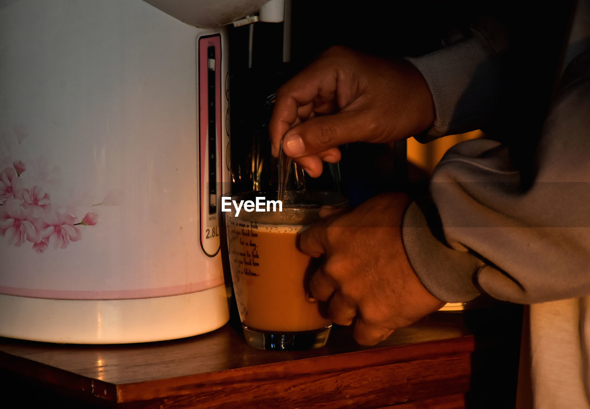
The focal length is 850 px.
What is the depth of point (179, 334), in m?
0.628
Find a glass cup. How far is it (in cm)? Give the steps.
Pixel: (276, 269)
Edges: (269, 193), (282, 350)
Span in pixels = √((282 - 269)² + (350 - 193)²) = 158 px
Physical span ≈ 11.4 cm
Distance = focal length × physical span / span in pixels = 850 × 11.4 / 158 = 61.3 cm
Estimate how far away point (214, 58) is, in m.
0.644
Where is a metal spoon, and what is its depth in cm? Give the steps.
Pixel: (283, 173)
Edges: (282, 139), (282, 200)
Span in pixels = 200 - 139 = 61 px
Physical span ≈ 4.5 cm
Distance = focal length × physical span / span in pixels = 850 × 4.5 / 61 = 62.7 cm
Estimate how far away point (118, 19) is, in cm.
59.6
